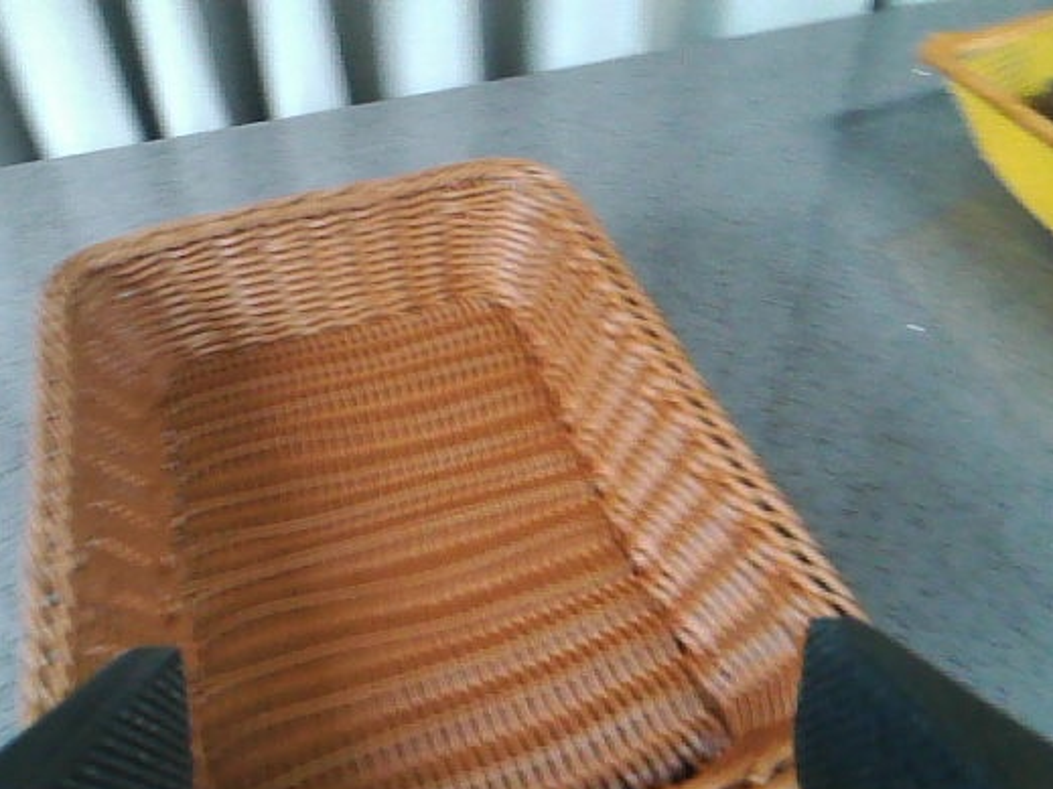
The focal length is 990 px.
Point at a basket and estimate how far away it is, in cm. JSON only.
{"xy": [384, 451], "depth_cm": 43.2}
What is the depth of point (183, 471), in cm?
42.9
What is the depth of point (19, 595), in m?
0.401
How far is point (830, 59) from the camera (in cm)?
69.8
